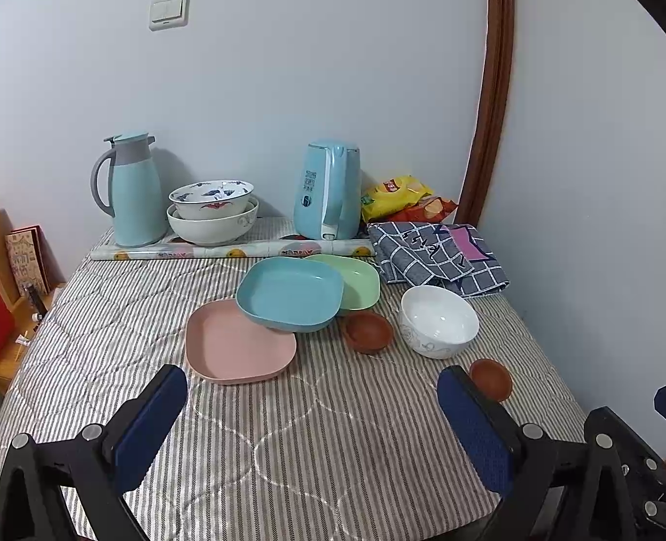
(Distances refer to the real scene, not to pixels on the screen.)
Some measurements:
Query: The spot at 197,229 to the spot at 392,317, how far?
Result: 0.376 m
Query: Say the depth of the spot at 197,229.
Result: 0.509 m
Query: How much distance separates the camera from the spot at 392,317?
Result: 0.474 m
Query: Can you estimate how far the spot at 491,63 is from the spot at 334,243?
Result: 0.653 m
